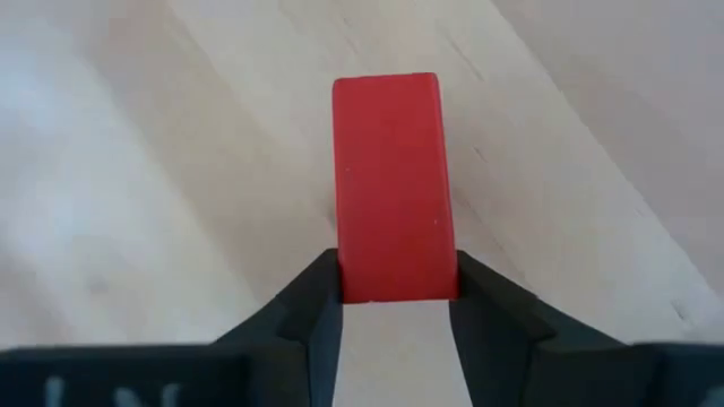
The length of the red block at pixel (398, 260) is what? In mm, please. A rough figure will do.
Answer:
About 56 millimeters
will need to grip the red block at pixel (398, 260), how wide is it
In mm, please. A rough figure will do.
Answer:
About 27 millimeters
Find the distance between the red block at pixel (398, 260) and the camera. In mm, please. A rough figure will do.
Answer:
About 86 millimeters
